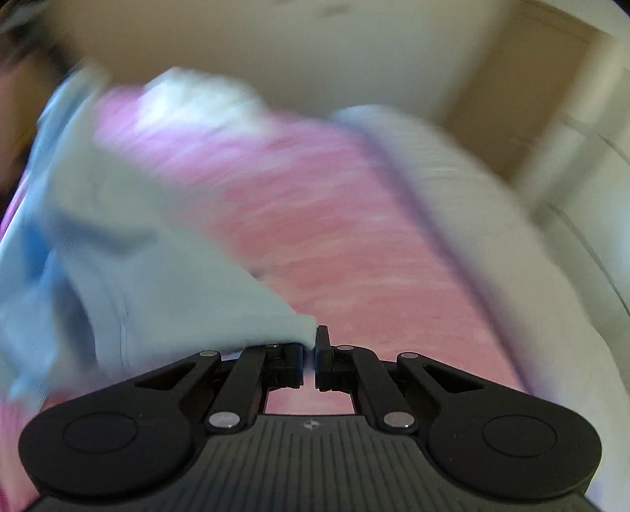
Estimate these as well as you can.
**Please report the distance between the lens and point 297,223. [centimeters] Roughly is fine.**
54cm

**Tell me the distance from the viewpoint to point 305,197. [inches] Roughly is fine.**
24in

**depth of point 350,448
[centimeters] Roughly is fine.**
5cm

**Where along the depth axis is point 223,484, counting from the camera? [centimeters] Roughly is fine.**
4cm

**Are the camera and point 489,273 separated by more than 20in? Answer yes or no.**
yes

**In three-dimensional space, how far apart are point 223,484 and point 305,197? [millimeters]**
606mm

